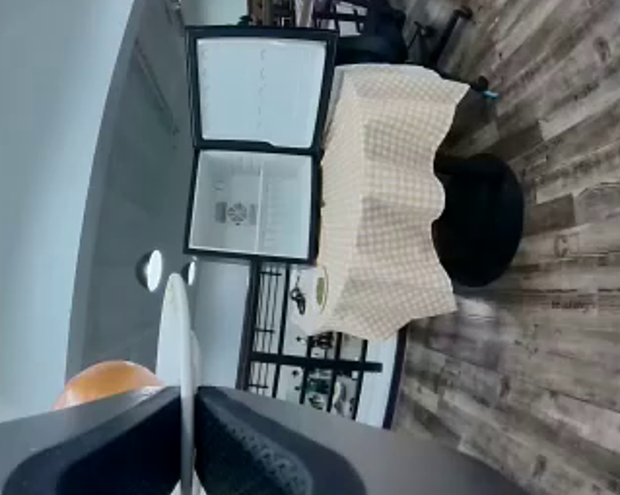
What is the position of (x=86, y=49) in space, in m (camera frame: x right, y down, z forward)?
(-1.741, -1.785, 1.728)

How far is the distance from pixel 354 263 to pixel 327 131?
54.5cm

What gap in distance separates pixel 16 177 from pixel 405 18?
273.4 cm

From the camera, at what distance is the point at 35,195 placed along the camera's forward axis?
1504mm

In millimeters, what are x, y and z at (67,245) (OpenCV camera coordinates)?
(-1639, -18, 1545)

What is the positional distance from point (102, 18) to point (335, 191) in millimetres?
2777

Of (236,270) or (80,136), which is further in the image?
(236,270)

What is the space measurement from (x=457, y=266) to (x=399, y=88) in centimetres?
78.6

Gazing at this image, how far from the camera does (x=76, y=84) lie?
5.500 feet

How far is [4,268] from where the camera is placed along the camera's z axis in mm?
1367

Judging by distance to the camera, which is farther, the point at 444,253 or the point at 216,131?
the point at 444,253

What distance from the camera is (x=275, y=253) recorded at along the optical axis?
1064 mm

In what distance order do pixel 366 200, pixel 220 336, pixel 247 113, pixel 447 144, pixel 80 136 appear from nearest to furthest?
pixel 366 200 < pixel 247 113 < pixel 447 144 < pixel 80 136 < pixel 220 336

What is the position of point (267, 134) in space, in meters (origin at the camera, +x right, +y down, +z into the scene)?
(-0.133, -0.398, 1.010)

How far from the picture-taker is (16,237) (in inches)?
56.01

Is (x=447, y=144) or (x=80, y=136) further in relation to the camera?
(x=80, y=136)

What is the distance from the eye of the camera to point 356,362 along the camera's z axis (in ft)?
6.520

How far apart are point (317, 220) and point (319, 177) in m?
0.168

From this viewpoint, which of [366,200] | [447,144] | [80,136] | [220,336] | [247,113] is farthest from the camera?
[220,336]

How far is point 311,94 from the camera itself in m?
0.930

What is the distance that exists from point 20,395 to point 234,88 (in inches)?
98.60

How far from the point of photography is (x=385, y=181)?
2.448 ft

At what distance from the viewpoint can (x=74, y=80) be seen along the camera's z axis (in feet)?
5.491
